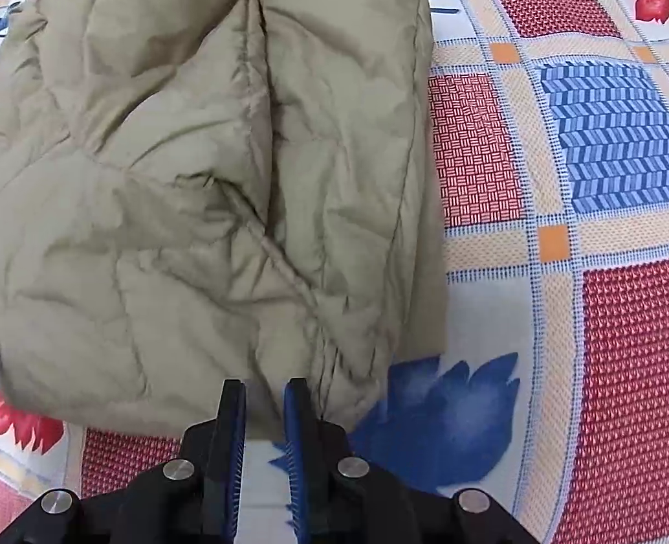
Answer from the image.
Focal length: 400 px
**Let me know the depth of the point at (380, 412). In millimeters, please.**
182 mm.

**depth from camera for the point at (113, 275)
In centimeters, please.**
13.1 cm.

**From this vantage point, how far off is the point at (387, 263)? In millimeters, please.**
136 mm.

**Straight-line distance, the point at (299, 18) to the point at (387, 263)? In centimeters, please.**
11.7 cm.

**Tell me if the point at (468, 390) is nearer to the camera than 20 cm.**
Yes.

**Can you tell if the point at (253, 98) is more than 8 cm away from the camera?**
Yes.

